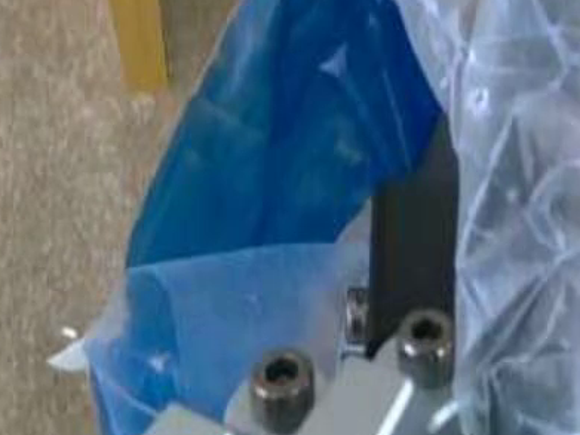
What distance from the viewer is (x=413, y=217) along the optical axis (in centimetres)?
12.3

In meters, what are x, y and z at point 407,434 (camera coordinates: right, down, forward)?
(0.014, 0.019, 0.087)

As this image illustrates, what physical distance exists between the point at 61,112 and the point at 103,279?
0.083 meters

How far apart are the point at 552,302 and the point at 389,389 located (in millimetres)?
23

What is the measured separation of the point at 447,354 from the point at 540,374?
0.013 meters

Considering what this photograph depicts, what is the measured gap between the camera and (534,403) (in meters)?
0.088

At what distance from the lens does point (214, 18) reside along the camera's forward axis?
0.478m

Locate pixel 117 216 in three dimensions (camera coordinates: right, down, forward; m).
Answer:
(-0.097, -0.001, 0.440)

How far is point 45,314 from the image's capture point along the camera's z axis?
42.2cm

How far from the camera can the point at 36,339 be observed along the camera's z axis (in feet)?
1.376

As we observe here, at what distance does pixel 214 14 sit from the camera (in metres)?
0.479

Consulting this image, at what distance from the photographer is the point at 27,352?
0.417 meters

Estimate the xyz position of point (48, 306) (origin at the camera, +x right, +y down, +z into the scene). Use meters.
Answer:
(-0.129, 0.036, 0.423)

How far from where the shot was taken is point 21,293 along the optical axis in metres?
0.425

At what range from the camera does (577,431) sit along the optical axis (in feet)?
0.282

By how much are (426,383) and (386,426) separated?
0.042 feet
